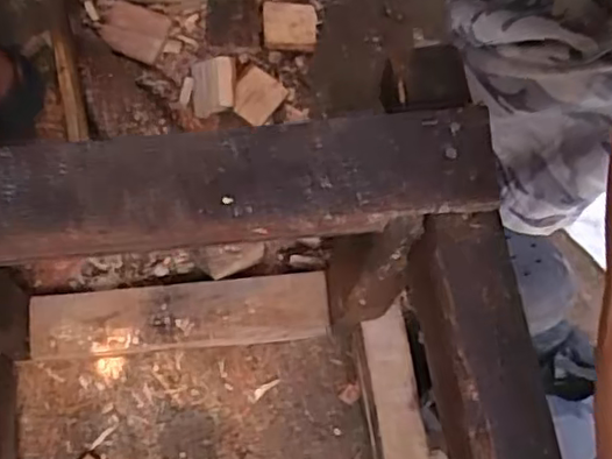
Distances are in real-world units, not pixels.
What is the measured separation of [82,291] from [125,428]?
0.144 meters

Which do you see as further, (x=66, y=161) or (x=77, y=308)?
(x=77, y=308)

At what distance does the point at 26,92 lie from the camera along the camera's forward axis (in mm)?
770

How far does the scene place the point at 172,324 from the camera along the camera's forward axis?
2.252 feet

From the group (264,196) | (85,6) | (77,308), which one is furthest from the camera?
(85,6)

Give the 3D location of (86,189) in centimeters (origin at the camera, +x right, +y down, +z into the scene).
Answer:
(-12.2, -2.2, 39.1)

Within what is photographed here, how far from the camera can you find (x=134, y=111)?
30.08 inches

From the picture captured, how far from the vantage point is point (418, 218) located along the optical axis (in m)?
0.411

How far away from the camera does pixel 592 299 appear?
74.9 cm

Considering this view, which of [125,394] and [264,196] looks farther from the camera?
[125,394]

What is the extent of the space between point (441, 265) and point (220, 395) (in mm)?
375

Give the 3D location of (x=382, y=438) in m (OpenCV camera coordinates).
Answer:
(0.066, 0.183, 0.621)

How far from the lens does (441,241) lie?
0.411 m

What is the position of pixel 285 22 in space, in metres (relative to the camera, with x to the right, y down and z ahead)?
(-0.025, -0.248, 0.865)

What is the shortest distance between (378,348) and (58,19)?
19.18 inches

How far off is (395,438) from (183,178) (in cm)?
33.9

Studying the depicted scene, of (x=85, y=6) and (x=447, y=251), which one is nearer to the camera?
(x=447, y=251)

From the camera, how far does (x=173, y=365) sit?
28.60 inches

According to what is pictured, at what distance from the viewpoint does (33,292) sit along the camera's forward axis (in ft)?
2.356

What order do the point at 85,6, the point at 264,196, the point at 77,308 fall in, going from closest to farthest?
the point at 264,196 → the point at 77,308 → the point at 85,6

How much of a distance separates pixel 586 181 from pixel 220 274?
0.374 m

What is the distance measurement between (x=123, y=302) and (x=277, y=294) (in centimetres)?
15.1

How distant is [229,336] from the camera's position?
0.687 meters
